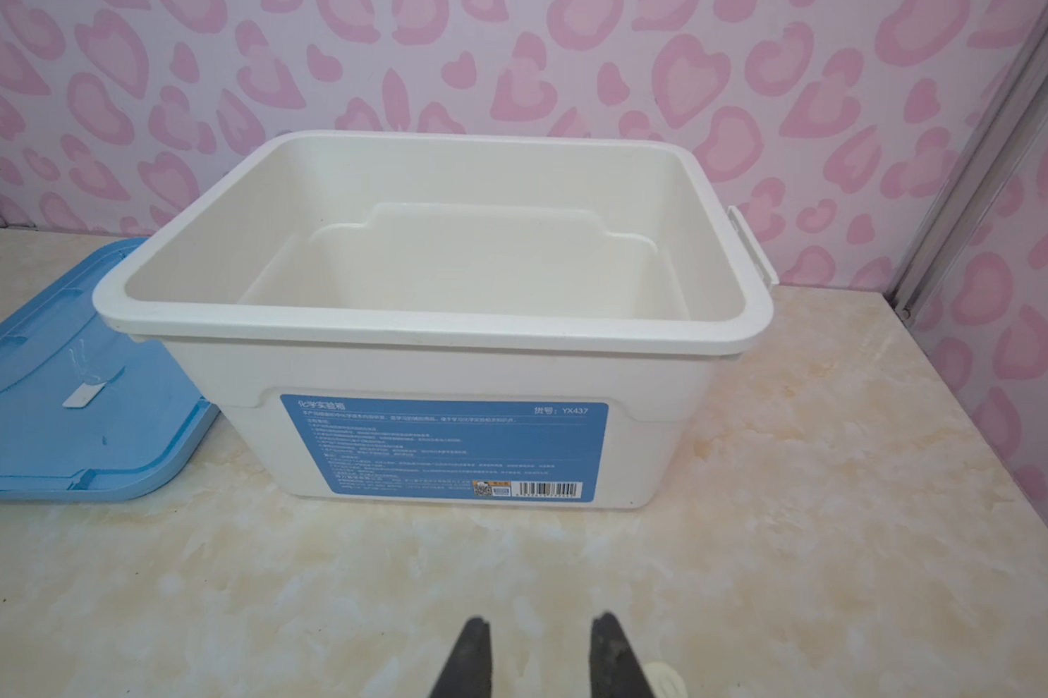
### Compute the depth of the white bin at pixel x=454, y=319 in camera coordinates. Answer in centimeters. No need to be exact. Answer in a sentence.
From the lens, the white bin at pixel x=454, y=319 is about 21 cm away.

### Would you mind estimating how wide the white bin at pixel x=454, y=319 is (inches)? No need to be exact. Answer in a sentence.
For the white bin at pixel x=454, y=319, the width is 12 in.

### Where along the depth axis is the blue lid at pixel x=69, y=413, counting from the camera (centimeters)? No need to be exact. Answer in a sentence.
In camera coordinates, the blue lid at pixel x=69, y=413 has a depth of 39 cm.

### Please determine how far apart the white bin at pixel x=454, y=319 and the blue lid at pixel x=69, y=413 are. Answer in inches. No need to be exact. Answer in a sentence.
Measured point to point, the white bin at pixel x=454, y=319 and the blue lid at pixel x=69, y=413 are 16 in apart.

